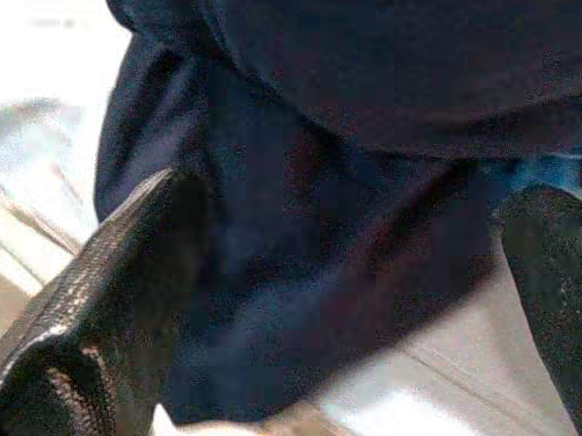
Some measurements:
Question: From this vantage point, how far off is point column 544, row 217? I need it in mm.
Answer: 82 mm.

Question: How far away from the viewer does point column 526, row 299 sit? I need it in mm.
Answer: 88 mm.

Question: Depth estimate for point column 153, row 151, please. I need it in mm.
Answer: 184 mm.

Question: So how far away from us is point column 533, row 196 in this picture? I need it in mm.
Answer: 86 mm.

Question: i need the depth for point column 189, row 99
I need it in mm.
Answer: 173 mm.

Question: How far does point column 240, row 174 lie from the point of view of this shot? I need it in mm.
Answer: 160 mm.

Question: For this image, determine the depth of point column 466, row 413. I need it in mm.
Answer: 172 mm.

Question: how far apart point column 466, row 413 and point column 533, row 196
I need it in mm.
Answer: 115 mm.

